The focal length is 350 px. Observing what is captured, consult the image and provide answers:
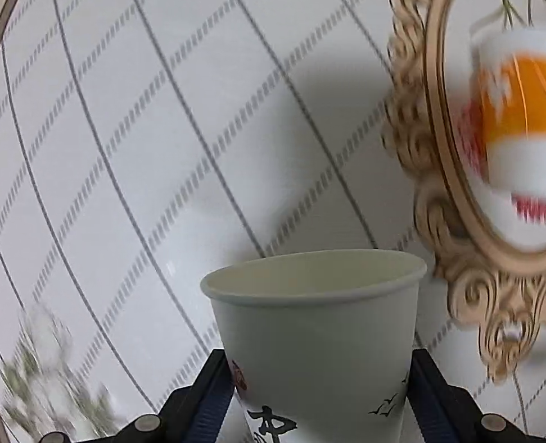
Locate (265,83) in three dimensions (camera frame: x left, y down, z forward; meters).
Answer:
(0.007, -0.085, 0.200)

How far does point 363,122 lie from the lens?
0.199 m

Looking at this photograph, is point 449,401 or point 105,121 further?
point 105,121

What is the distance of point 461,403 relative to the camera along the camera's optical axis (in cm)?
6.9

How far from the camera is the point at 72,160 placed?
0.673ft

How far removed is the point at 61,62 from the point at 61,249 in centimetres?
13.9

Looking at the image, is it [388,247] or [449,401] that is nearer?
[449,401]

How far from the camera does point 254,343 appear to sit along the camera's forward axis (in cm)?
8.0

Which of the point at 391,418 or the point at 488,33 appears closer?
the point at 391,418

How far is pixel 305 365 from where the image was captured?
2.99 inches

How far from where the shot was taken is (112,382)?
8.25 inches

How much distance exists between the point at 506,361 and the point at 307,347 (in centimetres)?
22.3

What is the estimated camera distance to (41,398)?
8.37 inches

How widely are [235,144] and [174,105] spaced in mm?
48

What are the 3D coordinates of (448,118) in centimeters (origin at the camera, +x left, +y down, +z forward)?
(-11.1, -7.0, 19.7)

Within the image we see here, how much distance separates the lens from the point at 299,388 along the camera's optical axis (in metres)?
0.078

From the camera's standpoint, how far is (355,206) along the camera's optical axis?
0.659 feet

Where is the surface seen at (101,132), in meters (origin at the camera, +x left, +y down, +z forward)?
(0.114, -0.061, 0.204)

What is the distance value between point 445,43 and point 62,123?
0.884ft

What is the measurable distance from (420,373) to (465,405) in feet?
0.062

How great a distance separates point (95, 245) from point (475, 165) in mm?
255
